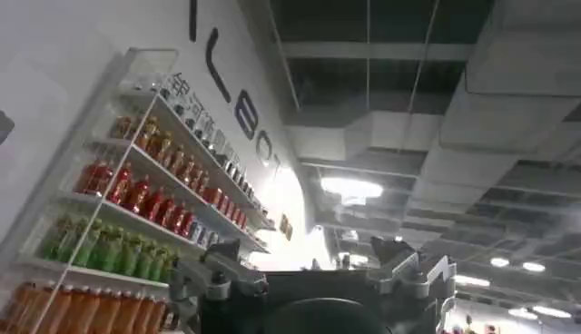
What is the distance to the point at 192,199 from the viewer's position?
207.7 cm

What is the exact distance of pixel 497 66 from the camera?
2.690 meters

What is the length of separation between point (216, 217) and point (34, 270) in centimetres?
127.1

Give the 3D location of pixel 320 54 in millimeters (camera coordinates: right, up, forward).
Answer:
(361, 1489, 3778)

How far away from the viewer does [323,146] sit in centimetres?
507.8

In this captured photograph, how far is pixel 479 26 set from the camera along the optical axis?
10.436ft

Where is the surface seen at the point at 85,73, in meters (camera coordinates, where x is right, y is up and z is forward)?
(-1.087, 0.512, 1.537)

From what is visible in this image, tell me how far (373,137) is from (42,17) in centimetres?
462.1

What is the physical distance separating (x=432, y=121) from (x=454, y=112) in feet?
3.026

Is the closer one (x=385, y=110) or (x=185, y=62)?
(x=185, y=62)

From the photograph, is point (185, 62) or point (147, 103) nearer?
point (147, 103)

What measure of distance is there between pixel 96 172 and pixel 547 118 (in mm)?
4099

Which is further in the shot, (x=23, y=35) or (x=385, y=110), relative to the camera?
(x=385, y=110)

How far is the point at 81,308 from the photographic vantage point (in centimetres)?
144.7

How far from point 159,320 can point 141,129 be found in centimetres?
129.8

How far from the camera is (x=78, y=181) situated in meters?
1.498

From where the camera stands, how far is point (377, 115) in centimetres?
459.1

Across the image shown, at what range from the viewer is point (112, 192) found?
1.482 m

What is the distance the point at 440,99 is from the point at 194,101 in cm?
350.1

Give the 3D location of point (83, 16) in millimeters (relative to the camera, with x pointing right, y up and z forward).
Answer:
(-1060, 781, 1477)

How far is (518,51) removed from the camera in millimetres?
2493

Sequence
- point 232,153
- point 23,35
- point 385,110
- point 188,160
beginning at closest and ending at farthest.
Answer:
point 23,35 < point 188,160 < point 232,153 < point 385,110

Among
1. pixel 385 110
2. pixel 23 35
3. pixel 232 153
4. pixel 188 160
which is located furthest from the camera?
pixel 385 110
